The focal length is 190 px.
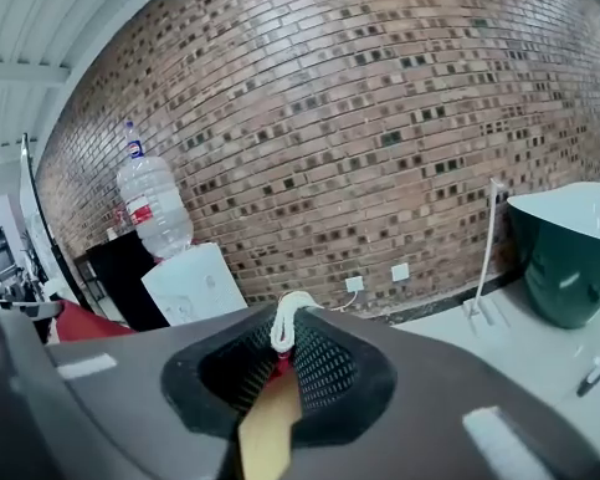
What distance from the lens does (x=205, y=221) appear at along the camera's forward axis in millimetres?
966

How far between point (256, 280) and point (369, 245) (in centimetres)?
65.7

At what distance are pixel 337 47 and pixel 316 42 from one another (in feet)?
0.308

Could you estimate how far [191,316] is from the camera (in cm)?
73.1

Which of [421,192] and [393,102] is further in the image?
[421,192]

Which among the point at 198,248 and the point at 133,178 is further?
the point at 198,248

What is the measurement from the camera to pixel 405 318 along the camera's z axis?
1.070 m

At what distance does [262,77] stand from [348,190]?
63.9cm

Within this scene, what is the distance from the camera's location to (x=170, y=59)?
1.911 feet

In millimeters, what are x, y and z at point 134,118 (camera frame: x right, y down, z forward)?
(-990, -697, 738)

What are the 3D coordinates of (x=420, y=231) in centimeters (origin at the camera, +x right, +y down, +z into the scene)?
(59.6, -2.6, 85.5)

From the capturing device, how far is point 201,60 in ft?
1.944

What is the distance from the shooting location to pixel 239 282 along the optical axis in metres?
1.119

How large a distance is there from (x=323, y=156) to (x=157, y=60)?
109.5 cm

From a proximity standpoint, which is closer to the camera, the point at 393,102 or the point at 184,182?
the point at 393,102

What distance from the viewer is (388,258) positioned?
0.934m

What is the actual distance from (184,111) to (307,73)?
63.7 cm

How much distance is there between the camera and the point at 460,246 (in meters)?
0.863

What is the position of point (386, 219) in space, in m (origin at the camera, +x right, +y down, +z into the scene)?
(0.412, -0.089, 0.849)

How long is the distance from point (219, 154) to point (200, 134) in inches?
5.83

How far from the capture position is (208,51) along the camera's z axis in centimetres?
57.2
